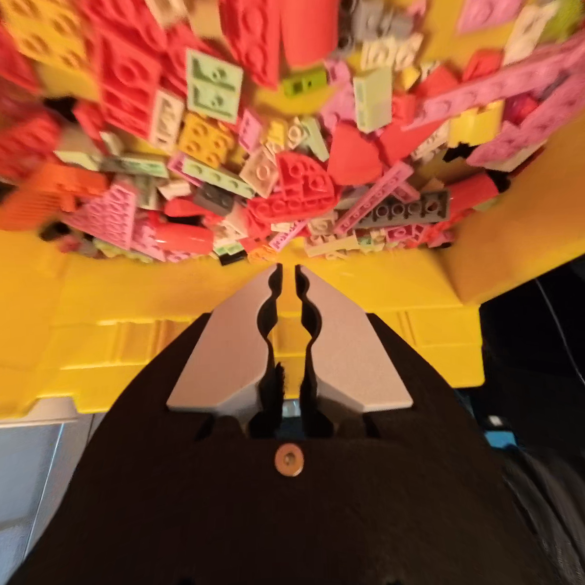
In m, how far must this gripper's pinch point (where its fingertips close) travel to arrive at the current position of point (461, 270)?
0.117

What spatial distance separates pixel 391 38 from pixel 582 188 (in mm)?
101

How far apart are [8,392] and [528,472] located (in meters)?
0.355

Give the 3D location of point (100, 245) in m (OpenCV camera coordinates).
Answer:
(-0.116, -0.028, 0.148)

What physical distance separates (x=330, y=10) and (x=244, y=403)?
105 millimetres

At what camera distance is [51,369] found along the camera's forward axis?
0.143m

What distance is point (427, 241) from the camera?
175mm

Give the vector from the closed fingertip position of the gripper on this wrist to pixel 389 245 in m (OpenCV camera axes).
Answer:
(0.068, -0.018, 0.019)

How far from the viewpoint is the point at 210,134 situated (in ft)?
0.302

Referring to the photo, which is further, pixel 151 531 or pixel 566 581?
pixel 566 581

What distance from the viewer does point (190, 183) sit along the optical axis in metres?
0.115

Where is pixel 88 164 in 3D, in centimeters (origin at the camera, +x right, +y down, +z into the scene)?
(-7.7, -4.8, 9.2)

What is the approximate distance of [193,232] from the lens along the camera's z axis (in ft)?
0.444

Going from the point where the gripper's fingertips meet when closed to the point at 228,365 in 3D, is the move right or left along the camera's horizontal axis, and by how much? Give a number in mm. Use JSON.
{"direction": "left", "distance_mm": 20}

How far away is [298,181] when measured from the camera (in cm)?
10.9

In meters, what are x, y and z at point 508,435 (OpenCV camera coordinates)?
(0.898, 0.596, 1.022)

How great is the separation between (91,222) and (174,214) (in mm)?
45

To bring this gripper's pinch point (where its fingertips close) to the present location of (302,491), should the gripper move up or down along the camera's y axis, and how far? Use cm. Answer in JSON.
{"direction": "down", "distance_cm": 5.2}

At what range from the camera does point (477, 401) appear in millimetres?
680

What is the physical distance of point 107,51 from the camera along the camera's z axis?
0.234ft

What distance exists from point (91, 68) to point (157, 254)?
0.299 ft

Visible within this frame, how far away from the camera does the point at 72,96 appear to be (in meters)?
0.086

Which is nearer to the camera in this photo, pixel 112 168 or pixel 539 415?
pixel 112 168

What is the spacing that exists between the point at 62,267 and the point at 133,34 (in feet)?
0.473

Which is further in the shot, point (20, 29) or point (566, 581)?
point (566, 581)

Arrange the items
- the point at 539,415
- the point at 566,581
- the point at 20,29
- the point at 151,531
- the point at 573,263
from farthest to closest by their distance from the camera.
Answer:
the point at 539,415 > the point at 573,263 > the point at 566,581 > the point at 20,29 > the point at 151,531

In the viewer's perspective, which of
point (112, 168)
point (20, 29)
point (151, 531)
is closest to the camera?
point (151, 531)
